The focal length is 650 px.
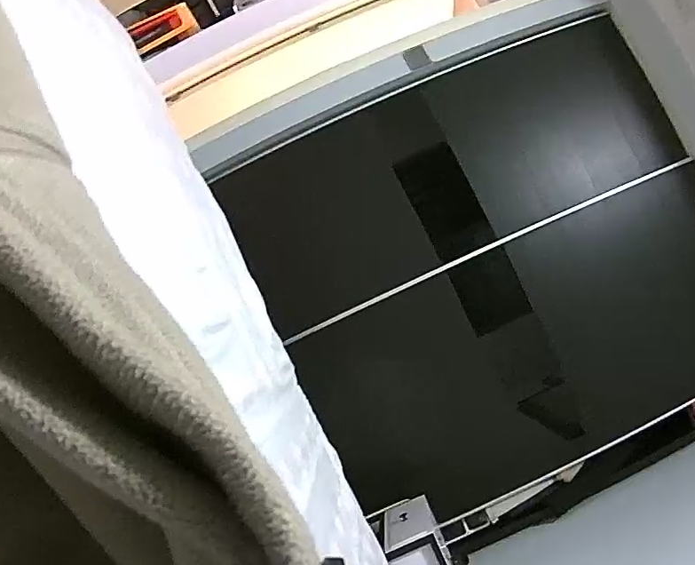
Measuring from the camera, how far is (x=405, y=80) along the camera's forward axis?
106.17 inches

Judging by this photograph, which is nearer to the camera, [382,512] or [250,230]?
[382,512]

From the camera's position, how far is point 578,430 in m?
2.63

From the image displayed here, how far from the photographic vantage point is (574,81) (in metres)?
2.72

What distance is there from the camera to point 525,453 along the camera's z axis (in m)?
2.63

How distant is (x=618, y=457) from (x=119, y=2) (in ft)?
9.73

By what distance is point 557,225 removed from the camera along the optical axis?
2676 millimetres

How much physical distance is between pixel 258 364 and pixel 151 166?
0.43 meters

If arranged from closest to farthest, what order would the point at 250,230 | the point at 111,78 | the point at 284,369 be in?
the point at 111,78 → the point at 284,369 → the point at 250,230

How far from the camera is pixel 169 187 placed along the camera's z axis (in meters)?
1.23

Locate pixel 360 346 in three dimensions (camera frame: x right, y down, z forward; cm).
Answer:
(5.3, 25.2, 266.3)

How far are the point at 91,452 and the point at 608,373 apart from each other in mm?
2793

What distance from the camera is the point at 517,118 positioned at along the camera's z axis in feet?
8.90

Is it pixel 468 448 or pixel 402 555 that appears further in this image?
pixel 468 448

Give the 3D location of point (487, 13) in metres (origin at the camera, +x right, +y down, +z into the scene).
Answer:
(0.610, -1.182, 2.693)

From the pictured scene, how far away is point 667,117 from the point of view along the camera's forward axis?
2.71 m

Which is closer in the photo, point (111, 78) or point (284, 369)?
point (111, 78)

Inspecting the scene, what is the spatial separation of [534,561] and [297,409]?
134.6cm

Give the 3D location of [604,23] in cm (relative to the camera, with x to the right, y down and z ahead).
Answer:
(116.9, -122.9, 274.9)

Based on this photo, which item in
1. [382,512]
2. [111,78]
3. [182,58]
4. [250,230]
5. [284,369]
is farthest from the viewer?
[182,58]

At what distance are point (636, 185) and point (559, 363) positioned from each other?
85.3 centimetres

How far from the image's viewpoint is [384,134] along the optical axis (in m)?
2.72

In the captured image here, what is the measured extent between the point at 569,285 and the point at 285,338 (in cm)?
118.6
